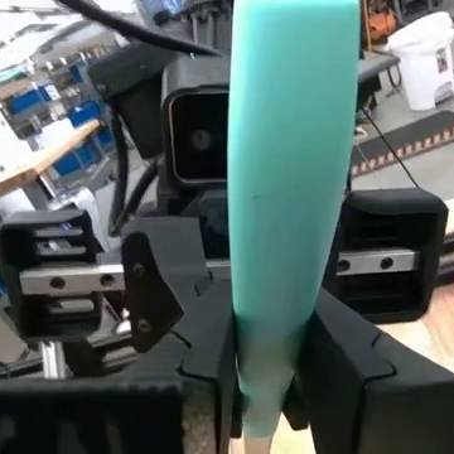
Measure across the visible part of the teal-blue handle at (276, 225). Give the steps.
Actual size ≈ 1.9 cm
Endpoints: (229, 223), (334, 228)
Apparent size = √((334 − 229)² + (228 − 223)²) = 105 px
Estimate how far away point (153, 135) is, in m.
0.223
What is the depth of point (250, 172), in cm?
6.4
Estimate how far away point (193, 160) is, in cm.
17.6
